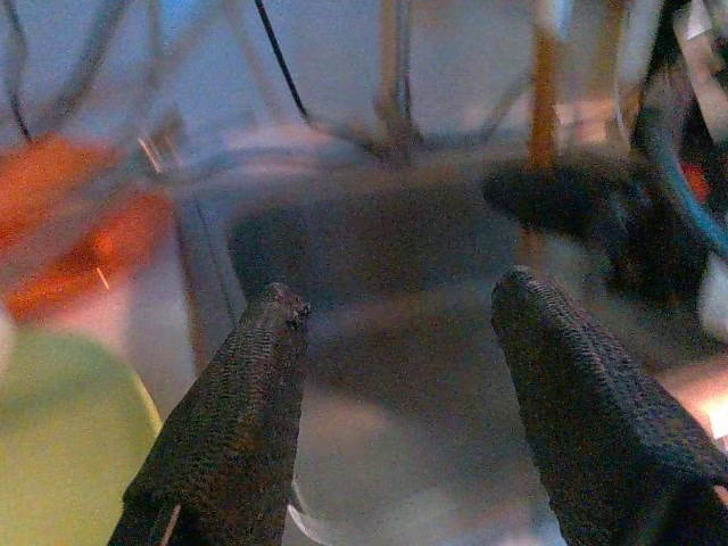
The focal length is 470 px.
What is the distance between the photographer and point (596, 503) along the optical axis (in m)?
0.064

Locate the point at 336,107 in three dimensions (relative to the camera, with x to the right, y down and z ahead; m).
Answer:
(-0.032, -0.194, 0.521)

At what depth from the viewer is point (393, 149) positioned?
1.786ft

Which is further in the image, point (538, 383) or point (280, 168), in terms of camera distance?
point (280, 168)

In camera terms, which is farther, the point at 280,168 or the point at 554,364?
the point at 280,168

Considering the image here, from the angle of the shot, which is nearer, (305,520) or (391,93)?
(305,520)

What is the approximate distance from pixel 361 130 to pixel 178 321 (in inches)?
14.27

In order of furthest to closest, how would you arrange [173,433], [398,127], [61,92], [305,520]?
[398,127], [61,92], [305,520], [173,433]

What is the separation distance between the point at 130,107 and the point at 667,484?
1.681ft

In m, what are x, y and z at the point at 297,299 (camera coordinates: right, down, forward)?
(-0.014, 0.005, 0.097)

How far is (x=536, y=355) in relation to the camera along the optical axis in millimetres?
81

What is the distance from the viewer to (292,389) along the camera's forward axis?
0.274 feet

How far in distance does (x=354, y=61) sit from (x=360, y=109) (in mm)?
51

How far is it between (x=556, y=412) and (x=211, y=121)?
49.6 centimetres

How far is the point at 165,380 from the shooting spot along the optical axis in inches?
8.27

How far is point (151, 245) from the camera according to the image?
339 millimetres

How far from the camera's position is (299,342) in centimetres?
9.3

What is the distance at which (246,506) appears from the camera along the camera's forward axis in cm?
6.2

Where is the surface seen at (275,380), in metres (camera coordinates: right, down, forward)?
(-0.014, 0.017, 0.074)

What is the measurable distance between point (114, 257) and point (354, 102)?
325mm

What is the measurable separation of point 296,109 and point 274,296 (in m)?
0.461

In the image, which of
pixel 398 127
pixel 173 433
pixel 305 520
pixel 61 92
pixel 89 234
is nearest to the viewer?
pixel 173 433

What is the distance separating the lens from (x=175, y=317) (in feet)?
0.847
